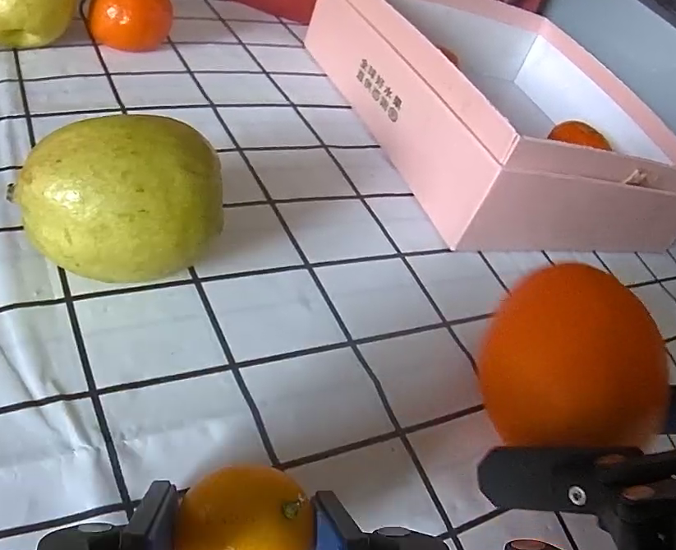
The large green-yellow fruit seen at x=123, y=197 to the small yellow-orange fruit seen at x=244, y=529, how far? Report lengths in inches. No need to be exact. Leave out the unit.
4

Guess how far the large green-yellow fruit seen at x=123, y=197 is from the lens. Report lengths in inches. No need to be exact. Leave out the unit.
7

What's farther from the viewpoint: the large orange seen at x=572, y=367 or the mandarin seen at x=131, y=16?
mandarin

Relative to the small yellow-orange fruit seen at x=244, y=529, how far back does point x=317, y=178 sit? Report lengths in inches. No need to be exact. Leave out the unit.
7

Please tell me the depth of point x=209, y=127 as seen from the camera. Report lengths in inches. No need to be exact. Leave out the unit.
12

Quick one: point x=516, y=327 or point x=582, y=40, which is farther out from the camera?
point x=582, y=40

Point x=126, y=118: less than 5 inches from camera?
nope

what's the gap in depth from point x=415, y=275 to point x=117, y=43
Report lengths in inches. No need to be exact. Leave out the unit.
2

